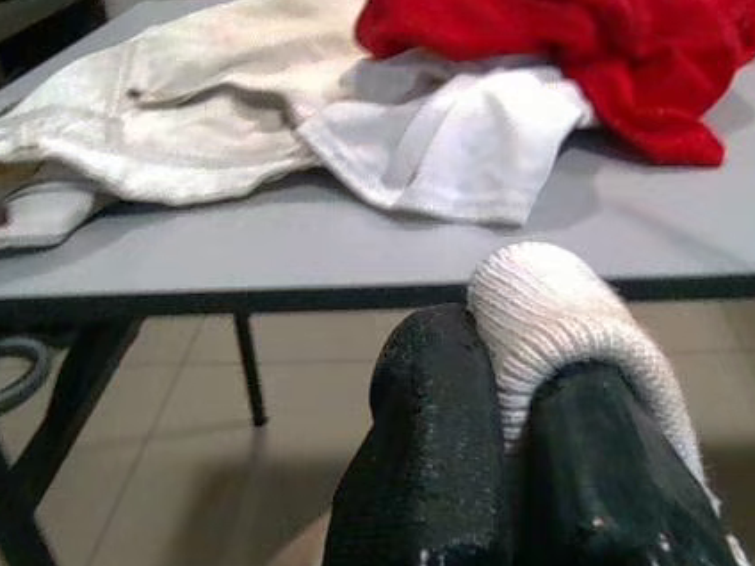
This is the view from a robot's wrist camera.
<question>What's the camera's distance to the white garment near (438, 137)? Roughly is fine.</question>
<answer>397mm</answer>
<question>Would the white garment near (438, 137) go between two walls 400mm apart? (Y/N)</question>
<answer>Y</answer>
